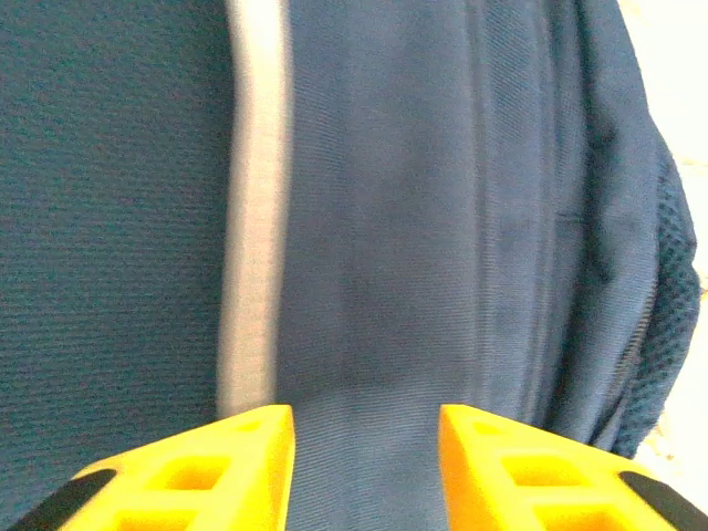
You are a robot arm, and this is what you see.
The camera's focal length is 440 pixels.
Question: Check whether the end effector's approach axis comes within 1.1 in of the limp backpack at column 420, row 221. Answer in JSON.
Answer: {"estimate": false}

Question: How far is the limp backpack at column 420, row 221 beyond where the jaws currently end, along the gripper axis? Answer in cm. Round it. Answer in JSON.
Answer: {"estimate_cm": 3}

